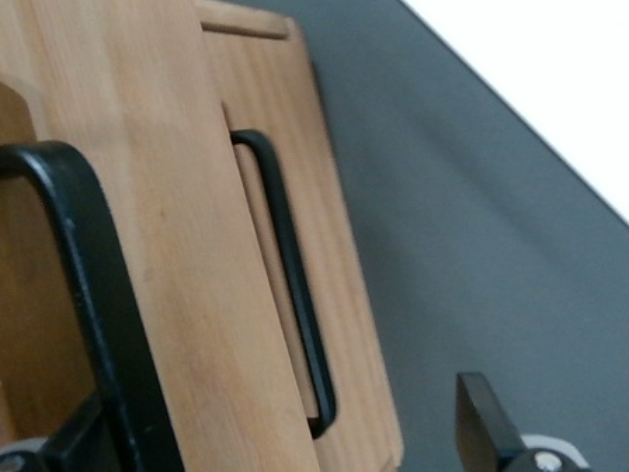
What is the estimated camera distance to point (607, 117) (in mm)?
304

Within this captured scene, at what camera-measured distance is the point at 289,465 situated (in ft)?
0.778

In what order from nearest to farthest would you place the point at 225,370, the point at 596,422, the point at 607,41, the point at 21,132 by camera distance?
the point at 21,132 → the point at 225,370 → the point at 607,41 → the point at 596,422

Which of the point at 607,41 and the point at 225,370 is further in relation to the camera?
the point at 607,41

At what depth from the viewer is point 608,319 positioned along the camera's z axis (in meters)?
0.334

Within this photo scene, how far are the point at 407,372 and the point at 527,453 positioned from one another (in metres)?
0.322

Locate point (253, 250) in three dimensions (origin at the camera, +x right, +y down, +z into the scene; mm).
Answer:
(-27, 6, 244)

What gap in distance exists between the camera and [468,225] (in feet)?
1.190

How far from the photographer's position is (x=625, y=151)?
304 mm

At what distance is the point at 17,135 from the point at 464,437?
0.150m

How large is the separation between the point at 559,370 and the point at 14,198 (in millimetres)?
335

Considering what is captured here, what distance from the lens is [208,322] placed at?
0.700ft

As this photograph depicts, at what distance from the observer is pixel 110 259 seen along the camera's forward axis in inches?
5.03

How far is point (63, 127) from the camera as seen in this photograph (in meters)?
0.177

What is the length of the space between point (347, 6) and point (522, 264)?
212 mm

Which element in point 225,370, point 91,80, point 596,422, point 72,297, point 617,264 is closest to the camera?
point 72,297

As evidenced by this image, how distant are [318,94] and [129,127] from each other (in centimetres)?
21.8

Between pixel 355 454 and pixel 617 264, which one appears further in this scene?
pixel 355 454

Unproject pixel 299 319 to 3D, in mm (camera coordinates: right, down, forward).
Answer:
(-8, 43, 288)

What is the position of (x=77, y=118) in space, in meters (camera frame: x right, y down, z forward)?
(-0.080, -0.040, 0.182)

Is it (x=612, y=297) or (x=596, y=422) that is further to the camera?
(x=596, y=422)

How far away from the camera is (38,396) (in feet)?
0.501

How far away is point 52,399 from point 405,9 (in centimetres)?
30.6
